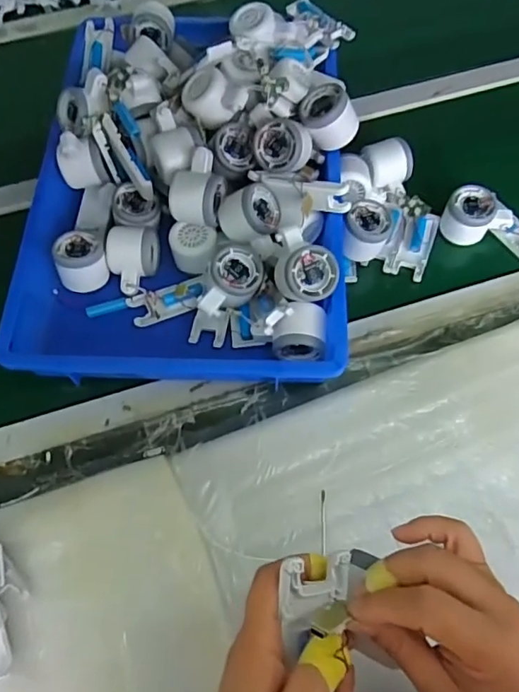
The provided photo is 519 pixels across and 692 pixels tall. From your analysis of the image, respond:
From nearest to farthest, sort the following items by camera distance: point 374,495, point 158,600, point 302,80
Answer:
point 158,600 → point 374,495 → point 302,80

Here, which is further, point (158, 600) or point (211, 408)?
point (211, 408)

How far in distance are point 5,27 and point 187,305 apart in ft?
2.068

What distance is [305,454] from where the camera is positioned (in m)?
0.567

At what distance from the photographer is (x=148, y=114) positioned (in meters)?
0.645

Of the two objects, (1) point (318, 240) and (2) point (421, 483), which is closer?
(2) point (421, 483)

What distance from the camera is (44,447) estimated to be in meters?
0.576

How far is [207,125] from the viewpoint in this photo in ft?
2.086

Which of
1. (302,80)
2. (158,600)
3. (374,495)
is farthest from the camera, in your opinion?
(302,80)

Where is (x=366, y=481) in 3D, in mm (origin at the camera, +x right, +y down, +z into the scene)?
(113, 143, 555)

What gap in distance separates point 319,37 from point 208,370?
18.75 inches

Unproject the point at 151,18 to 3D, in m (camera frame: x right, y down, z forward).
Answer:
(-0.146, -0.445, 0.723)

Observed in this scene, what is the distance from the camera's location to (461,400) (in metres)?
0.580

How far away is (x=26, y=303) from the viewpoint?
582mm

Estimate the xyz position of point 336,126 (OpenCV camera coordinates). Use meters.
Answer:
(0.094, -0.267, 0.645)

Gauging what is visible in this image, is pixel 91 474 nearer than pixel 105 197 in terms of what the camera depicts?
Yes

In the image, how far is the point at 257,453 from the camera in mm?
567

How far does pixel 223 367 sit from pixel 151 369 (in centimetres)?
8.2

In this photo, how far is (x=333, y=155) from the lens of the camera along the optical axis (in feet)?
2.154

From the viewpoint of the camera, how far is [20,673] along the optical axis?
1.564 feet

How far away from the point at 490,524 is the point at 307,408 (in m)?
0.217

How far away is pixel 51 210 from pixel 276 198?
27.2cm

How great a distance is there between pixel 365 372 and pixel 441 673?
0.365 m
